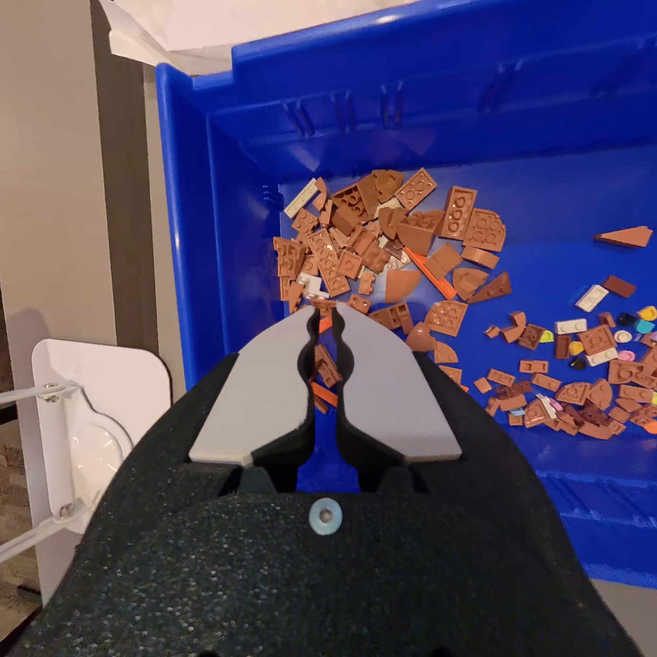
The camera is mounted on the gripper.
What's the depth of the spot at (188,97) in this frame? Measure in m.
0.126
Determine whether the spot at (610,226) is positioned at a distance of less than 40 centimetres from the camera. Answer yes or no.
yes
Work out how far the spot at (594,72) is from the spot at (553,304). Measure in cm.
12.1
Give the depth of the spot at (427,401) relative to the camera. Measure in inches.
3.0
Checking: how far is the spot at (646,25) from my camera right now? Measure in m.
0.094
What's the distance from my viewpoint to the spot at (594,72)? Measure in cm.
11.4
